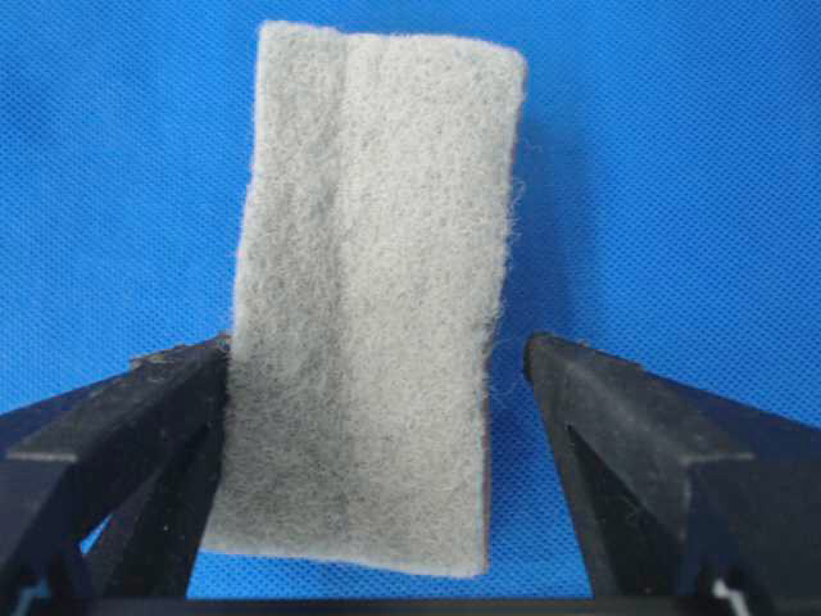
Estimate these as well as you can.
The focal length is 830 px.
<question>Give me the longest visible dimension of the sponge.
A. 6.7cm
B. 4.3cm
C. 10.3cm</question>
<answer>C.</answer>
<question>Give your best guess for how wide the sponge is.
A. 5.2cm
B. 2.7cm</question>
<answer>A.</answer>
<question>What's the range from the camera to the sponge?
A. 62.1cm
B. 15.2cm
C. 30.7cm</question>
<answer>B.</answer>
